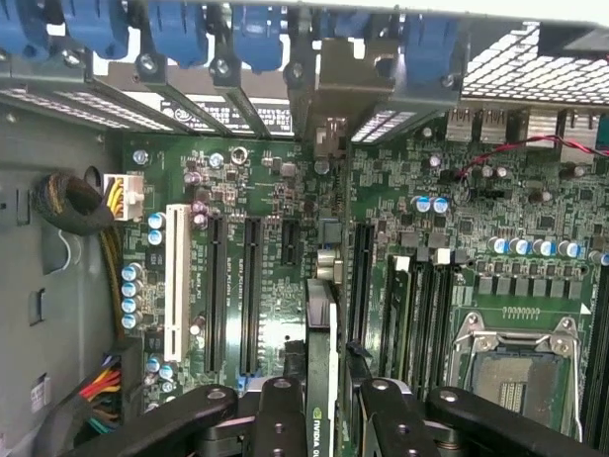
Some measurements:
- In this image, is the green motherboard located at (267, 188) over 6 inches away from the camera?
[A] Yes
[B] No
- A
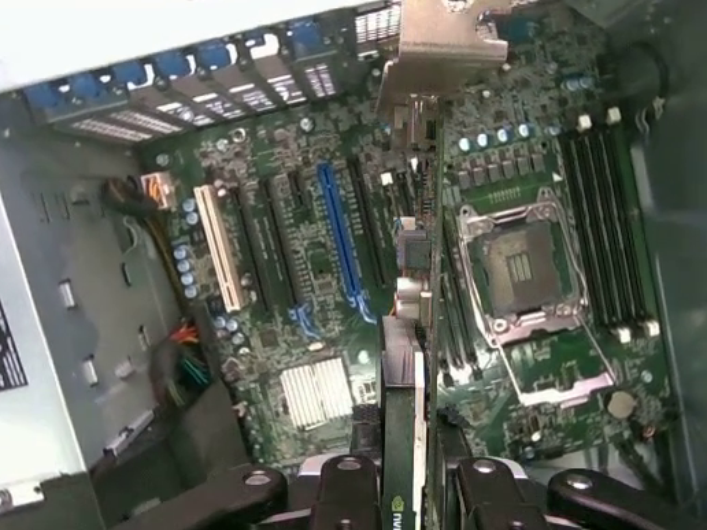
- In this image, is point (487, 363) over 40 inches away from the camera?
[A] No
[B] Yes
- A
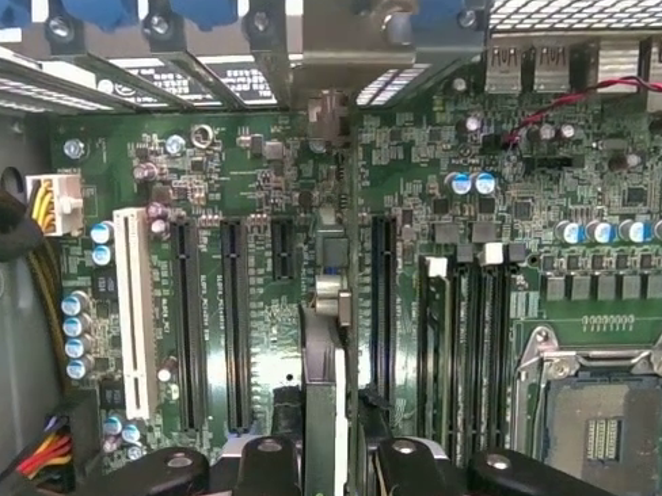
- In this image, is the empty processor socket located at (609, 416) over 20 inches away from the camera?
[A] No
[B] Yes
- A
